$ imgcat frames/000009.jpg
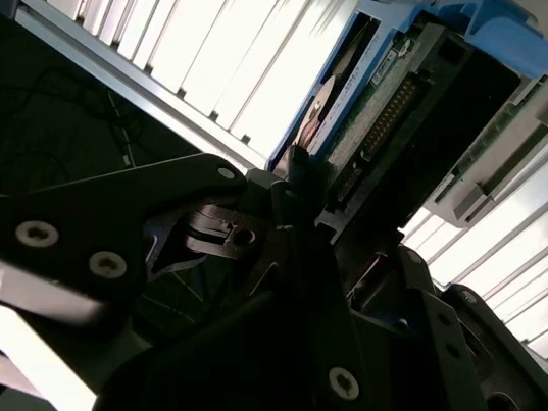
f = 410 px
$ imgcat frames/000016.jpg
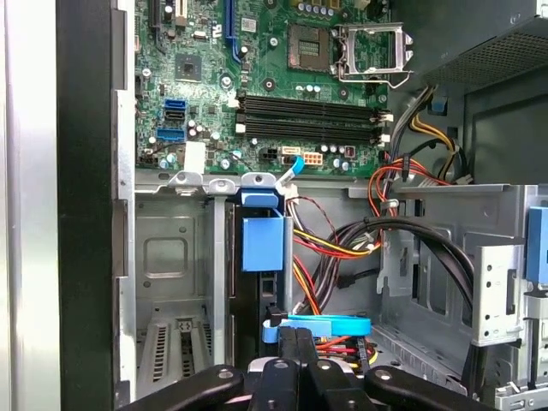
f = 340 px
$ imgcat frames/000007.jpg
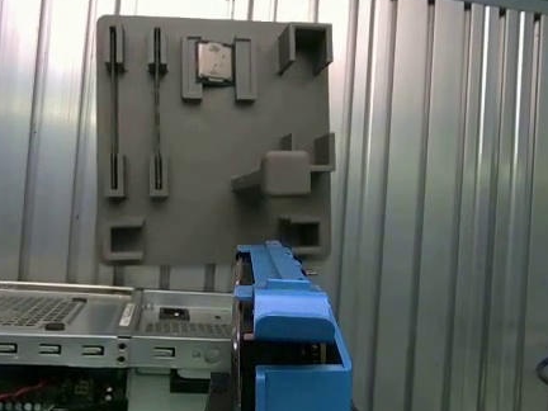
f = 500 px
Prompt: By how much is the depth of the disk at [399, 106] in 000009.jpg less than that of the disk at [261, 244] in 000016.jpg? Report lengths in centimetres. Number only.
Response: 5.4

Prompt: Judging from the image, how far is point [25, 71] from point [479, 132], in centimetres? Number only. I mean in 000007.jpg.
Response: 43.3

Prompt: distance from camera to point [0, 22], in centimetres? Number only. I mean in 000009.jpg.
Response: 131.2

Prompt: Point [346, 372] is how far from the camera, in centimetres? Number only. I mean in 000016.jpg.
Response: 11.0

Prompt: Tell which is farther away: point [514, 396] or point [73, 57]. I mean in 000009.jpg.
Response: point [73, 57]

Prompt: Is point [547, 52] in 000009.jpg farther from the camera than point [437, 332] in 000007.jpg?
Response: Nope.

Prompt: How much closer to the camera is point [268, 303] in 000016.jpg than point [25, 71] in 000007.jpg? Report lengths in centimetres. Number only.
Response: 24.6

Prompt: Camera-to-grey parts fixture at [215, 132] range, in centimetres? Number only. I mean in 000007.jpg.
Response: 44.3

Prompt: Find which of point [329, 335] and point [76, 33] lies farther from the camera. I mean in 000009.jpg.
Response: point [76, 33]

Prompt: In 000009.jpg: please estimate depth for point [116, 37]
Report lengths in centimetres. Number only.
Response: 40.8

